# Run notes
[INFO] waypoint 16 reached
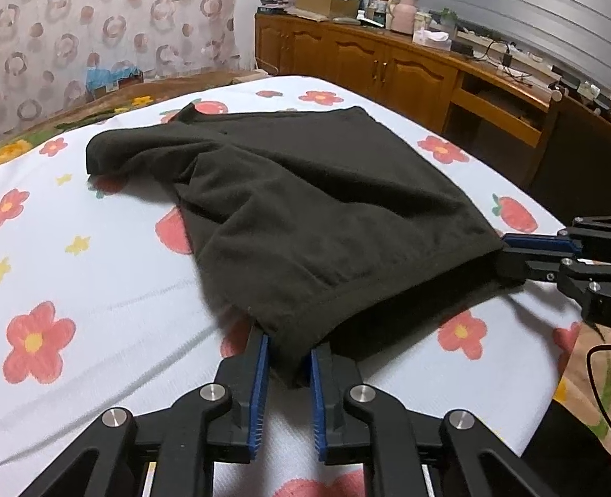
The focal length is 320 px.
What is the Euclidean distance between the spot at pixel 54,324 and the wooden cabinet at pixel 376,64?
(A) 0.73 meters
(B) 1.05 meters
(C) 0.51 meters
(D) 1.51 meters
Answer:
(D) 1.51 meters
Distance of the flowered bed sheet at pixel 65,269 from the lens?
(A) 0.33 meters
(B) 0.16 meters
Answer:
(B) 0.16 meters
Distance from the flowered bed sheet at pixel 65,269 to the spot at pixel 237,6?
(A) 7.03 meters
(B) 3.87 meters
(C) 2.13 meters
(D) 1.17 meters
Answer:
(C) 2.13 meters
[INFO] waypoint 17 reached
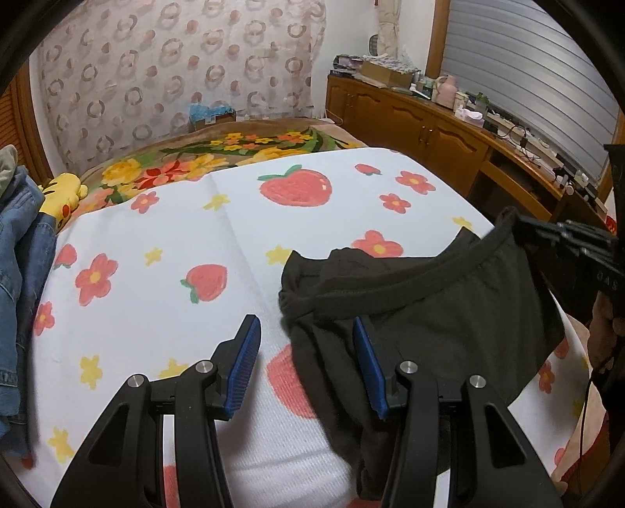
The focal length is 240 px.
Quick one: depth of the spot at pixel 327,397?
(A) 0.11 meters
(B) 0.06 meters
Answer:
(A) 0.11 meters
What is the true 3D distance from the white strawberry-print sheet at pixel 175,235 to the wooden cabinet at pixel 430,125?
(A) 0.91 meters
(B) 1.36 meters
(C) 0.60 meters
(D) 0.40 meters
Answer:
(B) 1.36 meters
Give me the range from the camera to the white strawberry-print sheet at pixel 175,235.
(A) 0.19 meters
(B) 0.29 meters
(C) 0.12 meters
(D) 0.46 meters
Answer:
(A) 0.19 meters
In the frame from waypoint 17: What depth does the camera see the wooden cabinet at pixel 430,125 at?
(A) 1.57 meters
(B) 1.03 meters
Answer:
(B) 1.03 meters
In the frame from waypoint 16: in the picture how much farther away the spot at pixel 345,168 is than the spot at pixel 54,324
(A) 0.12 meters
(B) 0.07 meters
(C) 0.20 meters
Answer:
(B) 0.07 meters
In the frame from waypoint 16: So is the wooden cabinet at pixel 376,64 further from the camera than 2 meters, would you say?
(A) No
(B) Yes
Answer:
(A) No
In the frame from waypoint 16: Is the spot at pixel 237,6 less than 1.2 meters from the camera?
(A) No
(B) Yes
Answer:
(A) No
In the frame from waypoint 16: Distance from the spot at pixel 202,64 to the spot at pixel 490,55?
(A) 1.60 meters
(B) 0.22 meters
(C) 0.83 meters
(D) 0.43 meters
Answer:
(A) 1.60 meters
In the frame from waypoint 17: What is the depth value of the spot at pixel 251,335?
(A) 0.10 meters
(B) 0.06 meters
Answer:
(A) 0.10 meters
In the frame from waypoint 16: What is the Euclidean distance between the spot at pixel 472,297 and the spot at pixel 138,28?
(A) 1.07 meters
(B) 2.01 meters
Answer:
(B) 2.01 meters
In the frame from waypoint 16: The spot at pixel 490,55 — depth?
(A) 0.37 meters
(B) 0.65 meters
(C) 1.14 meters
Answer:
(C) 1.14 meters
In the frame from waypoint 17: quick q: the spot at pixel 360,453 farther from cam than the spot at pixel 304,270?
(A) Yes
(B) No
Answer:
(B) No
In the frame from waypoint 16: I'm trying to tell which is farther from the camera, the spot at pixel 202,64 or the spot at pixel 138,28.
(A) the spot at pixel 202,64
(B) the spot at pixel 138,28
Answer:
(A) the spot at pixel 202,64
